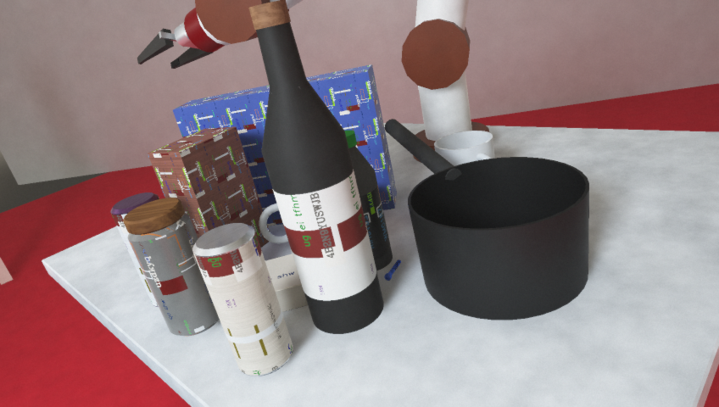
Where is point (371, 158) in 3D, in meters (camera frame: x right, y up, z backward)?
(0.017, 0.064, -0.675)

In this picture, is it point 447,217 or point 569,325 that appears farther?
point 447,217

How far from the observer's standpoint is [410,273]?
0.537 metres

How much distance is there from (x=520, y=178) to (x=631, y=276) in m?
0.150

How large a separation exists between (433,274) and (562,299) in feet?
0.384

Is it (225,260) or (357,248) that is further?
(357,248)

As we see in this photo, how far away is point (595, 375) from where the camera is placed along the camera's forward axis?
35.8 centimetres

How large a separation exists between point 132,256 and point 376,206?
28.8 cm

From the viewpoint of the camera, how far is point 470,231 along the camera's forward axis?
403 millimetres

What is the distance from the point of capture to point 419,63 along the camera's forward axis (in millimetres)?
771

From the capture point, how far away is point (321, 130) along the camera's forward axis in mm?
397

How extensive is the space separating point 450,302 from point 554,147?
0.453 metres

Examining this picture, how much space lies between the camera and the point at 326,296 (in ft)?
1.470

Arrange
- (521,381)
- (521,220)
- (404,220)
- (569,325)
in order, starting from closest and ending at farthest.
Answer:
(521,381)
(569,325)
(521,220)
(404,220)

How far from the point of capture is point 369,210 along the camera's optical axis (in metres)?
0.529

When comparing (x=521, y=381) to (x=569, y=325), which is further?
(x=569, y=325)

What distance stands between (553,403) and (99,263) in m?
0.681

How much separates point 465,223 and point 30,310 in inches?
97.42

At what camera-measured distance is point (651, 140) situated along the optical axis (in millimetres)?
737

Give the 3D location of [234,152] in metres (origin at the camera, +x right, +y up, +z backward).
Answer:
(-0.164, 0.067, -0.627)

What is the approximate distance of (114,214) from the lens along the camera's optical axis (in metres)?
0.530

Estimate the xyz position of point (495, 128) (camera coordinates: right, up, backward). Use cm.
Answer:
(27.1, 14.9, -95.2)

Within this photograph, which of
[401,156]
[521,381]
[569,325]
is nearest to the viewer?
[521,381]
